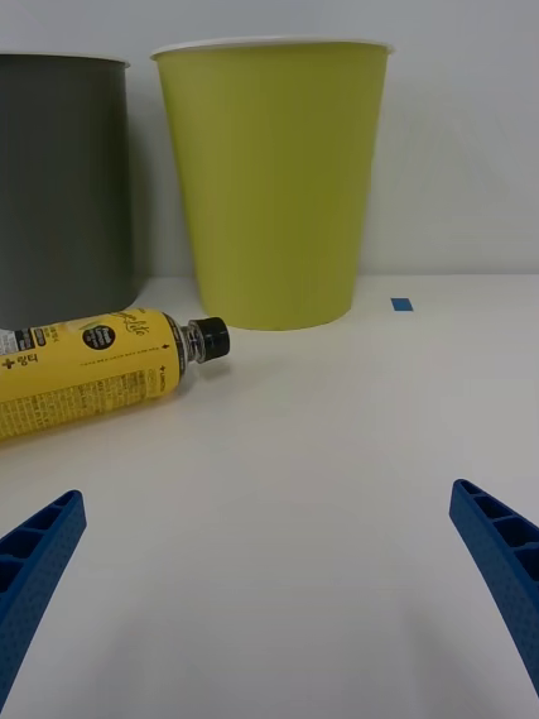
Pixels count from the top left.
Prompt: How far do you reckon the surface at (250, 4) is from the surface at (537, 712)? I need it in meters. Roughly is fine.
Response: 0.58

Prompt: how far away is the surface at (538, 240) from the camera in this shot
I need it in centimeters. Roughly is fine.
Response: 59

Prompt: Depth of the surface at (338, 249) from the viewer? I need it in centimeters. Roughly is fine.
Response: 45

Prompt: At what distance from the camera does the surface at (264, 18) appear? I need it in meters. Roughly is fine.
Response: 0.49

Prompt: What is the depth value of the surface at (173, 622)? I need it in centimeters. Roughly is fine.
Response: 20

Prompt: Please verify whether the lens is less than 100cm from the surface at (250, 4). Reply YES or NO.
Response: YES.

